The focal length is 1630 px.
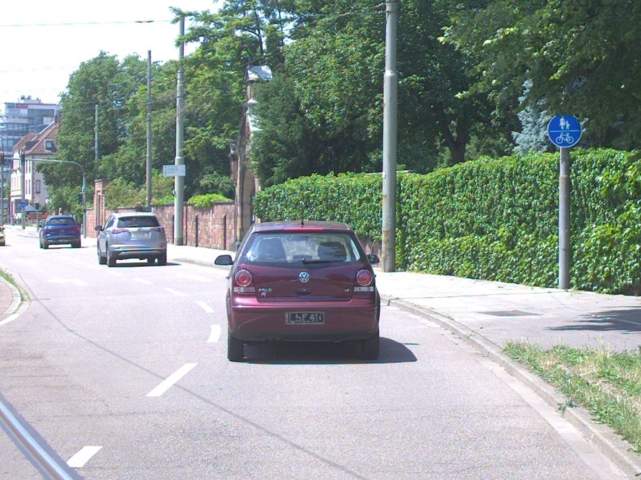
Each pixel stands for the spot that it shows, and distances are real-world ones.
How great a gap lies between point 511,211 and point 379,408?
19.1 meters

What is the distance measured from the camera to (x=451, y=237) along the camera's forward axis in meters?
36.2

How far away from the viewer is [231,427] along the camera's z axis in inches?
485

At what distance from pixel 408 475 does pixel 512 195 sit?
22382 mm

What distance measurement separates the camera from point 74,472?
10.2 metres

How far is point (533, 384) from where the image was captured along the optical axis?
49.3 feet

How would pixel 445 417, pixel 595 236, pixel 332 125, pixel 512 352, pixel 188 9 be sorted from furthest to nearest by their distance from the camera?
pixel 188 9 → pixel 332 125 → pixel 595 236 → pixel 512 352 → pixel 445 417

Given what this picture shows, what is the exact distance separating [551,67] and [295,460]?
10465 mm

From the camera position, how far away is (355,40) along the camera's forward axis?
55.0 meters

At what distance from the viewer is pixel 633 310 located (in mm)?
23338

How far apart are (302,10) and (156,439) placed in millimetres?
50689

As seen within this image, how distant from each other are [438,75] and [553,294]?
2429 centimetres

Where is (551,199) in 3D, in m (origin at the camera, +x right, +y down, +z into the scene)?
(4.24, -0.73, 29.85)

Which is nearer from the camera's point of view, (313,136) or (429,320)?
(429,320)

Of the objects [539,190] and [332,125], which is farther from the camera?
[332,125]

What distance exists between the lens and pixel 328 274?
16.4 meters

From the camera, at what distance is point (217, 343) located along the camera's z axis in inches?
792

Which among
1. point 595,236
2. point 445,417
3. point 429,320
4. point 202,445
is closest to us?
point 202,445

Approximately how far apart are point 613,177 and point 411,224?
12222 millimetres

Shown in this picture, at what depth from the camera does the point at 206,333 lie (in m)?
21.9

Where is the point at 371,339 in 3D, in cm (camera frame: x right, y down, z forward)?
(51, 99, 1633)

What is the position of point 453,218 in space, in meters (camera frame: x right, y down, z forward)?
(2.94, -0.48, 35.93)
